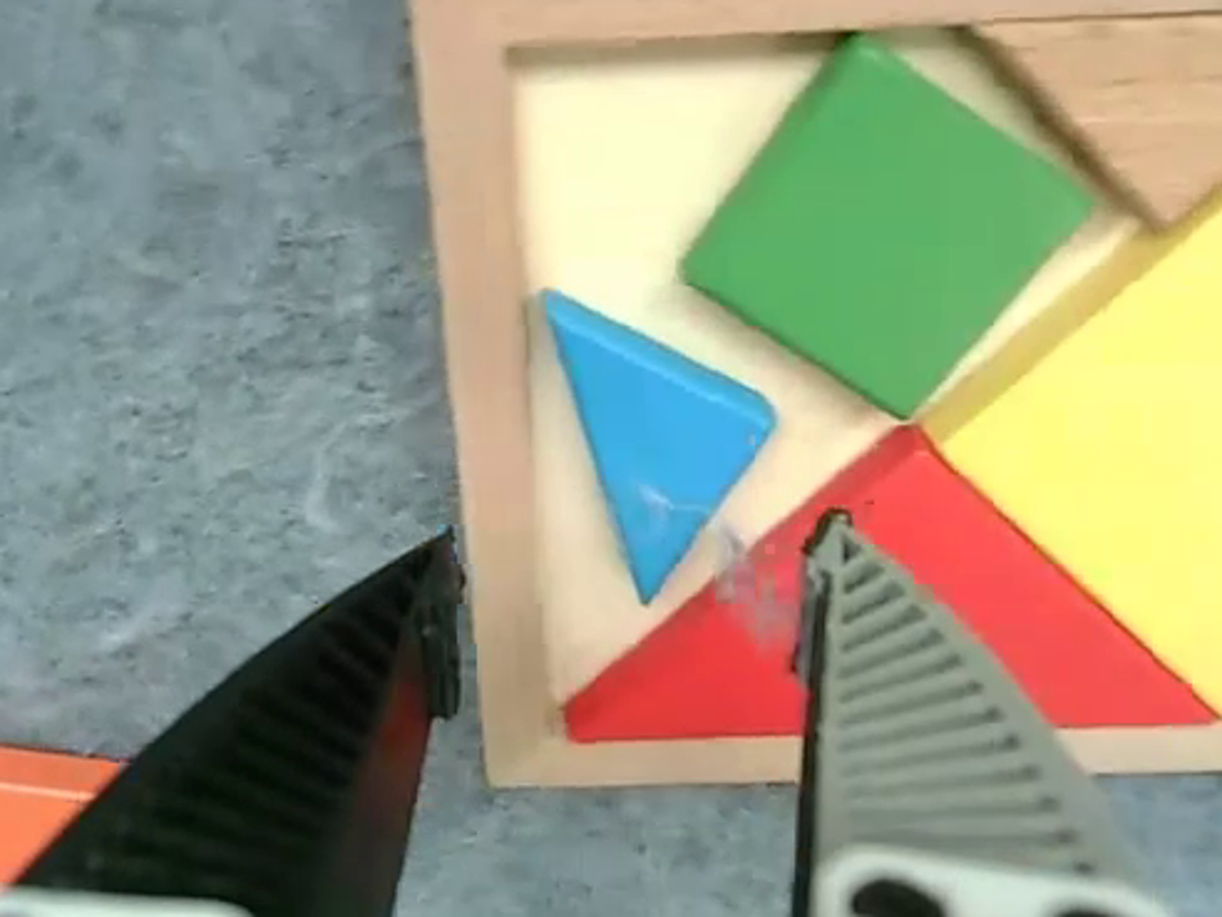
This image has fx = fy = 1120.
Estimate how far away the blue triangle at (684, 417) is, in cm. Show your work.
True size ~ 2.3 cm
Endpoints: (589, 450), (759, 393)
Size in the image = sqrt((759 - 589)**2 + (450 - 393)**2) = 179 px
Depth = focal length * true size / size in the image = 1120 * 2.3 / 179 = 14.4 cm
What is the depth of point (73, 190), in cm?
14.4
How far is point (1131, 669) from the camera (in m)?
0.160
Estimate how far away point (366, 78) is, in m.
0.137
